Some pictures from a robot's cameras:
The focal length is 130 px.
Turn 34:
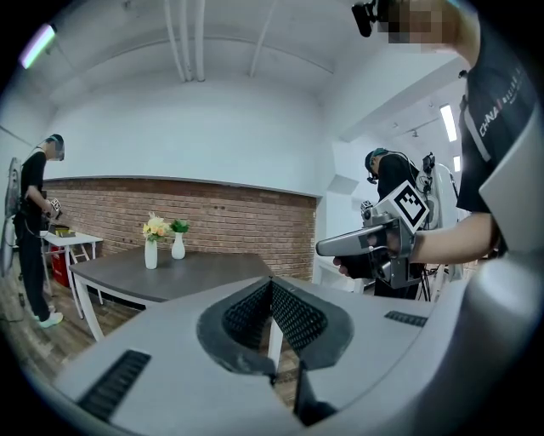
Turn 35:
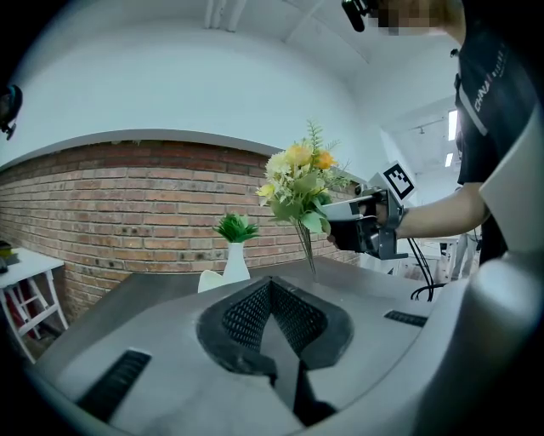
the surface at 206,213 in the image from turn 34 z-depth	1168 millimeters
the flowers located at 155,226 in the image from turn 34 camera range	550 millimeters
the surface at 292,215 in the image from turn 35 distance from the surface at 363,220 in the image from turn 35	119 millimeters
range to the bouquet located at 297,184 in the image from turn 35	165 millimeters
